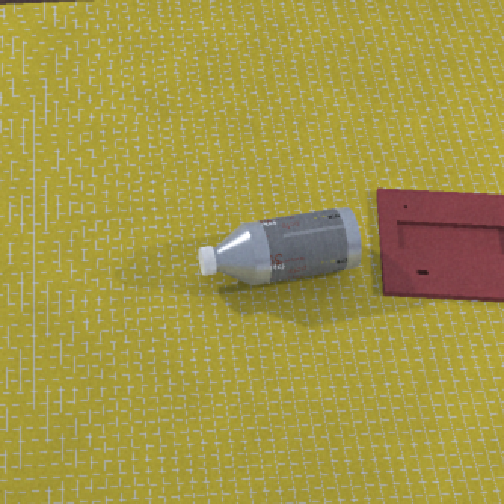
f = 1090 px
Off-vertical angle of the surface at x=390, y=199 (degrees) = 90
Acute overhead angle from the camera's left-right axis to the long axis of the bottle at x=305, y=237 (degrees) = 15
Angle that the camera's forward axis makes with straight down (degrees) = 38
